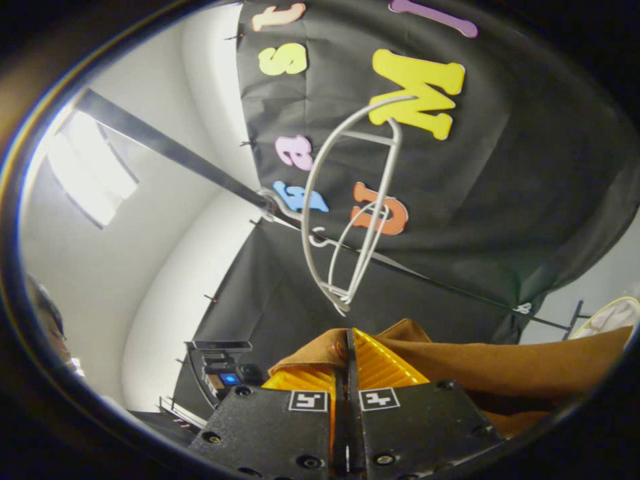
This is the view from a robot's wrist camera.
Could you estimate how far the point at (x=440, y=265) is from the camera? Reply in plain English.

The camera is separated from the point at (x=440, y=265) by 80.7 centimetres.

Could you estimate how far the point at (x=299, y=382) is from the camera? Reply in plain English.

The camera is separated from the point at (x=299, y=382) by 7.8 centimetres.

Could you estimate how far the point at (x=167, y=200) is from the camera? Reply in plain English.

The camera is separated from the point at (x=167, y=200) by 167.8 centimetres.

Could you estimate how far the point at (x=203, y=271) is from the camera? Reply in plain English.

The camera is separated from the point at (x=203, y=271) by 172.1 centimetres.

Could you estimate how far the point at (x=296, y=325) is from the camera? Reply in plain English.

The camera is separated from the point at (x=296, y=325) by 126.9 centimetres.

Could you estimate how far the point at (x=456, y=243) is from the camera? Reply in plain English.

The camera is separated from the point at (x=456, y=243) by 73.8 centimetres.

